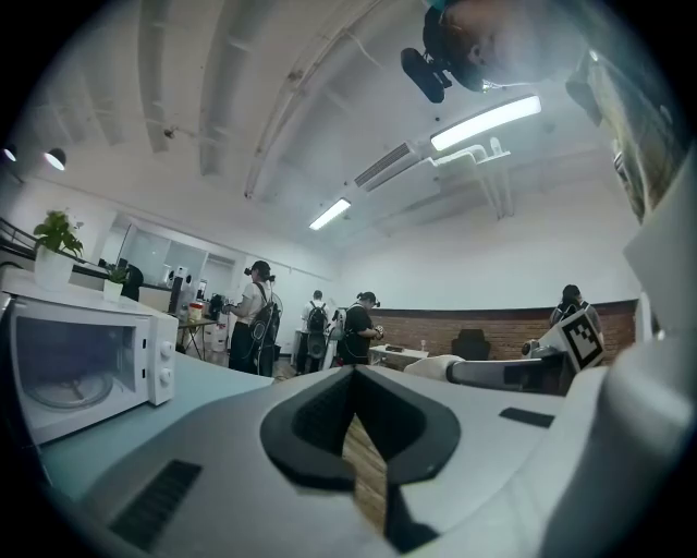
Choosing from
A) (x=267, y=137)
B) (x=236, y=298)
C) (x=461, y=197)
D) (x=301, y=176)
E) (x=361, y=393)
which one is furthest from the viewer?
(x=236, y=298)

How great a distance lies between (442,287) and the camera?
251.2 cm

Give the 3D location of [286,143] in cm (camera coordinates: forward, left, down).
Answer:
(194.9, 97.1, -208.1)

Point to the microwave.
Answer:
[82,365]

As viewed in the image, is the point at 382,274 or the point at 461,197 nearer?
the point at 461,197

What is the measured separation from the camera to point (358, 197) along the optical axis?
108.04 inches

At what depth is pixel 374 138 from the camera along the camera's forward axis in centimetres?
176.5

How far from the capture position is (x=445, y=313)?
2409mm

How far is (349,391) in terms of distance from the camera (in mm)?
96

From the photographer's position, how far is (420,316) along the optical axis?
107.10 inches

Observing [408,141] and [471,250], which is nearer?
[408,141]

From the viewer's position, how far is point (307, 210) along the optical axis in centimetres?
355.0

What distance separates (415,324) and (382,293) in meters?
0.942

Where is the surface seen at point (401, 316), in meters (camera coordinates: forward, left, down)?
(3.001, -0.952, 0.685)

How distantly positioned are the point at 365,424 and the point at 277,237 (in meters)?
4.076

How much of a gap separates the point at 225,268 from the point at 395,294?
12.910 feet

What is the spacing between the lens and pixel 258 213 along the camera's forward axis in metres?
3.300

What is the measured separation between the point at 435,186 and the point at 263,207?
11.574 feet
